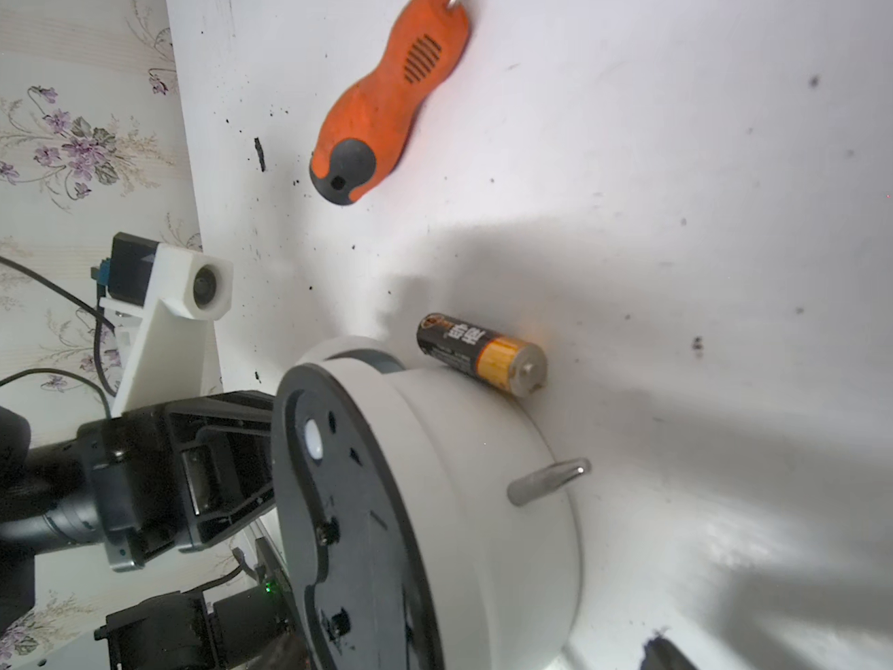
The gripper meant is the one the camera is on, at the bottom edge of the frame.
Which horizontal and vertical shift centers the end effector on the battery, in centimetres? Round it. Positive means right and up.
(+0, +4)

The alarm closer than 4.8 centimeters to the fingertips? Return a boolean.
True

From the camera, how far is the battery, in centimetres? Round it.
13

